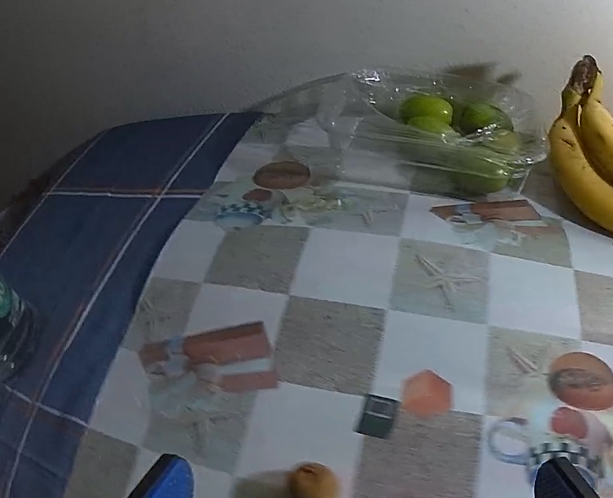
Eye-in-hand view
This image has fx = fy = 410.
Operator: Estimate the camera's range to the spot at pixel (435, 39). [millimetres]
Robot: I'd say 377 millimetres.
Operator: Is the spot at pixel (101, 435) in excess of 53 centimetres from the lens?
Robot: No.
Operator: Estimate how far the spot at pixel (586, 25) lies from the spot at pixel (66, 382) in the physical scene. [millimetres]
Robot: Close to 560 millimetres.
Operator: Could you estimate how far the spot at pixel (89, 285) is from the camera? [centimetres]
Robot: Its depth is about 32.8 centimetres.
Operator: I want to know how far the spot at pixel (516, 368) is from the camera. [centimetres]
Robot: Estimated at 22.2 centimetres.
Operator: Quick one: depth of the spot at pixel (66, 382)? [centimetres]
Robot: It's roughly 26.4 centimetres from the lens.
